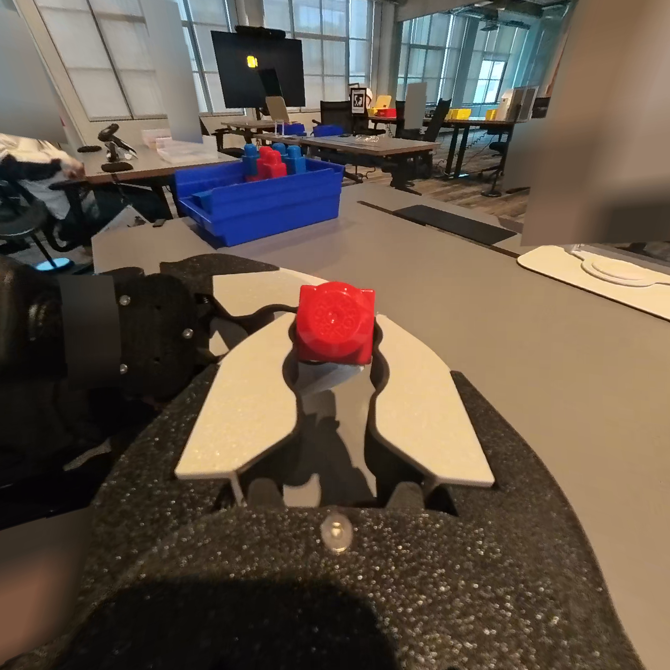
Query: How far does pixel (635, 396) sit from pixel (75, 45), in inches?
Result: 301.4in
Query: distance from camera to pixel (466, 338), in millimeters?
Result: 316mm
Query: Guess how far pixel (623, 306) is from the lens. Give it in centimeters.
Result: 35.9cm
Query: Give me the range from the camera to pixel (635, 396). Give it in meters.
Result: 0.251m
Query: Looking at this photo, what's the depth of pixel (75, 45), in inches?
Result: 175.7in
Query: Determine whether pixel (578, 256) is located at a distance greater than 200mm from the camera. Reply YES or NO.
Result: YES
